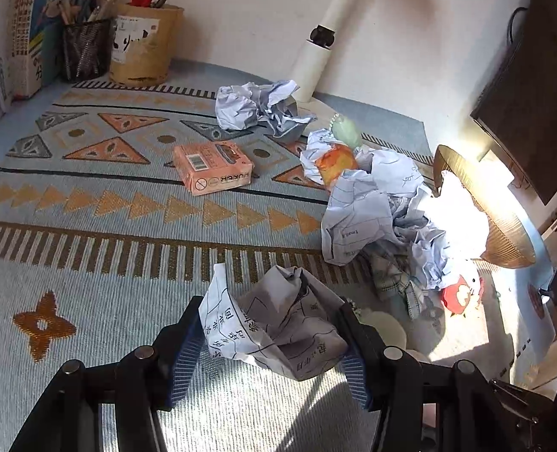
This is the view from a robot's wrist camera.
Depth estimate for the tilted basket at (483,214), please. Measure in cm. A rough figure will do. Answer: Approx. 21 centimeters
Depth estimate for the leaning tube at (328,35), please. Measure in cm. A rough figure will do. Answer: Approx. 31 centimeters
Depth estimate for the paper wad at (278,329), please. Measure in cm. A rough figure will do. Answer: Approx. 9 centimeters
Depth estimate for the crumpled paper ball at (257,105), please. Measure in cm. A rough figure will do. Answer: Approx. 26 centimeters
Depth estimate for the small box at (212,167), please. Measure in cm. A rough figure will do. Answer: Approx. 19 centimeters
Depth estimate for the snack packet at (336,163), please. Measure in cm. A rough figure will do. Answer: Approx. 20 centimeters
